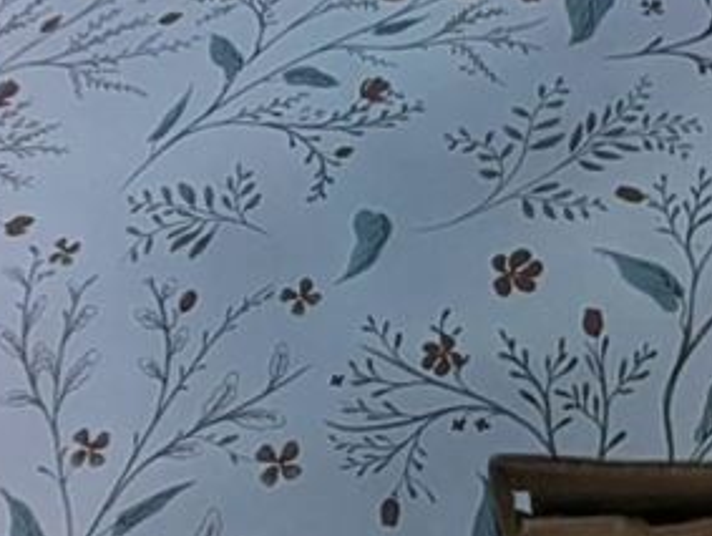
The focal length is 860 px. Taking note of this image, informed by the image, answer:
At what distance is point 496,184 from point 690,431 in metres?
0.104

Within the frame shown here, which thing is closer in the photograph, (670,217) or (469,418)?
(469,418)

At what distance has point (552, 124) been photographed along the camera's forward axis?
0.954 feet

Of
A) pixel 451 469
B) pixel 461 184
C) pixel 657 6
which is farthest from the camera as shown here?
pixel 657 6

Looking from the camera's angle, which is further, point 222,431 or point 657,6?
point 657,6

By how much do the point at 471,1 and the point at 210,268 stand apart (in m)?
0.149

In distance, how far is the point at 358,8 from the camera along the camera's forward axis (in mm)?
336

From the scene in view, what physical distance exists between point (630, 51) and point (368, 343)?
14.9 cm

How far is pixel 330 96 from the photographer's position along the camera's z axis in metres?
0.314

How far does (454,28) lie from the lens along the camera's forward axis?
322 millimetres

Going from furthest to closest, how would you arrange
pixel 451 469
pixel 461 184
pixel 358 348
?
pixel 461 184 → pixel 358 348 → pixel 451 469

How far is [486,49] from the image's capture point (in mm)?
314

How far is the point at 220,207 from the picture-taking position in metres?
0.296

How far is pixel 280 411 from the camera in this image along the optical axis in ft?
0.836

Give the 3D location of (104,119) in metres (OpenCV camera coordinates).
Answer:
(-0.101, -0.057, 0.329)

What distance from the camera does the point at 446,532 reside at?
228mm

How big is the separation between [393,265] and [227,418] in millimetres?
71

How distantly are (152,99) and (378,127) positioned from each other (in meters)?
0.094

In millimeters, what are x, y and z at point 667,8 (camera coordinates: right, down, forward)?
(121, -102, 311)

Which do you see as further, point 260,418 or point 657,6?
point 657,6

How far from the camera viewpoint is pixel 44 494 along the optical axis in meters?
0.253

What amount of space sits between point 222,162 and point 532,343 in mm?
129

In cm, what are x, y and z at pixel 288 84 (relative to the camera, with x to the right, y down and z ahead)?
(-2.7, -6.9, 32.1)
